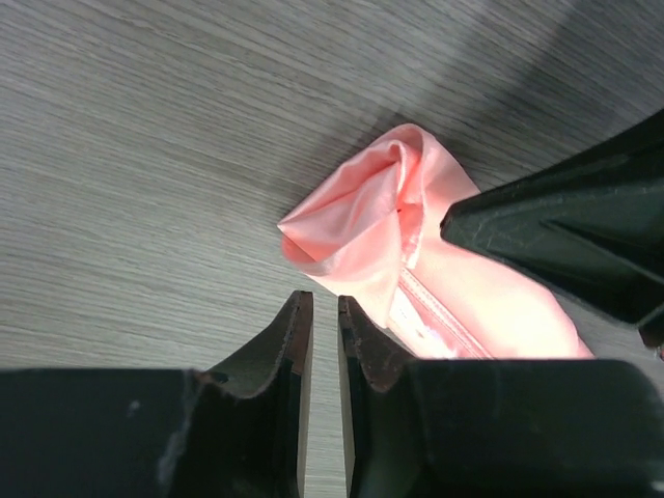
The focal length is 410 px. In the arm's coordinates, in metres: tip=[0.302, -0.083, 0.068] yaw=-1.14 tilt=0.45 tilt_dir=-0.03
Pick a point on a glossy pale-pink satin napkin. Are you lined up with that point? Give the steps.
Glossy pale-pink satin napkin: at (363, 236)
Going straight down, the gripper lands at: (307, 255)
Gap right in the image ≈ 0.021 m
Gap up in the image ≈ 0.013 m
Image right, in the arm's axes = (cos(yaw), sin(yaw)) = (cos(-1.14), sin(-1.14)) = (0.418, -0.909)
Image up, in the arm's axes = (-sin(yaw), cos(yaw)) = (0.909, 0.418)
Move = gap right · image right + gap up · image up = 0.021 · (0.418, -0.909) + 0.013 · (0.909, 0.418) = (0.021, -0.014) m
Target = tip + move = (0.302, -0.083) + (0.021, -0.014) = (0.323, -0.097) m
Length of the move = √(0.021² + (-0.014)²) = 0.025 m
Lined up (within 0.02 m)? 0.025 ≥ 0.02, so no
